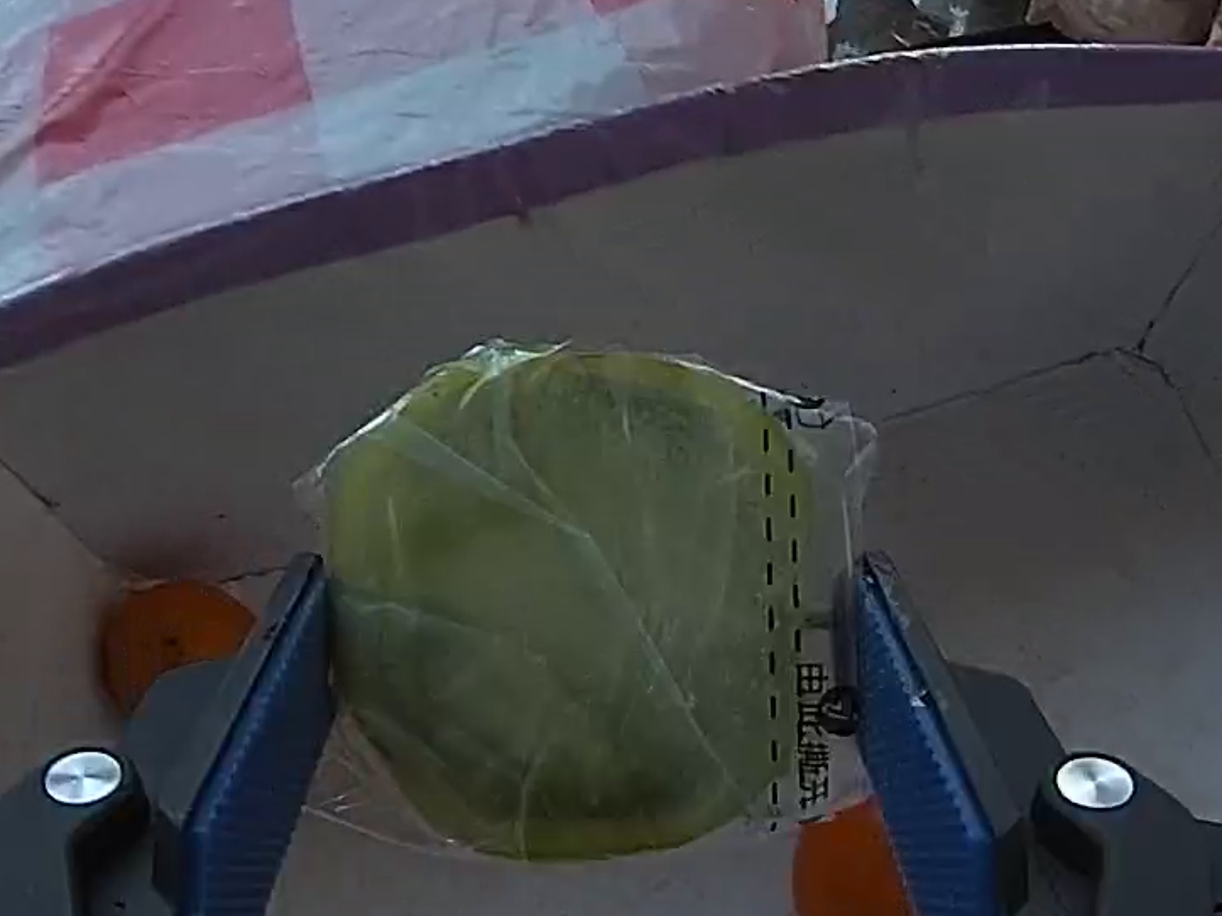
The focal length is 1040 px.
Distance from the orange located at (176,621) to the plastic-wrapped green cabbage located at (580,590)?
The distance is about 0.133 meters.
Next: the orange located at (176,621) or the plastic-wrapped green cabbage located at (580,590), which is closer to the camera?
The plastic-wrapped green cabbage is nearer.
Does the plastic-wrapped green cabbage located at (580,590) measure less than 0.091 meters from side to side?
Yes.
